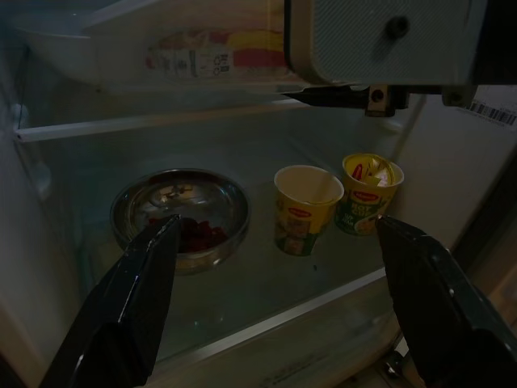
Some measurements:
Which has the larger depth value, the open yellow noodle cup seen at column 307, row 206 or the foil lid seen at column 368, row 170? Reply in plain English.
For the open yellow noodle cup seen at column 307, row 206 versus the foil lid seen at column 368, row 170, the deeper object is the foil lid.
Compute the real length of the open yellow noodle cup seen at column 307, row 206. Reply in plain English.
Measured along its longest side, the open yellow noodle cup seen at column 307, row 206 is about 0.119 meters.
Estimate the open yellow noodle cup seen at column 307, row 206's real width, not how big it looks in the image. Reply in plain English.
Edge to edge, the open yellow noodle cup seen at column 307, row 206 spans 0.071 meters.
